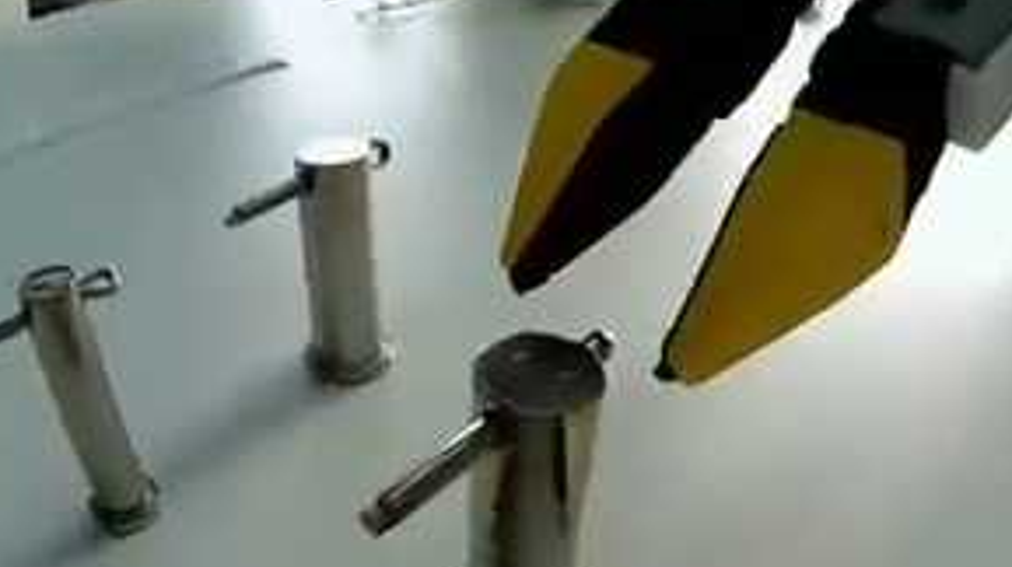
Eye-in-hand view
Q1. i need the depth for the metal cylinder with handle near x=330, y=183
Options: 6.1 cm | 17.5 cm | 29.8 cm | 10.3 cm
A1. 17.5 cm

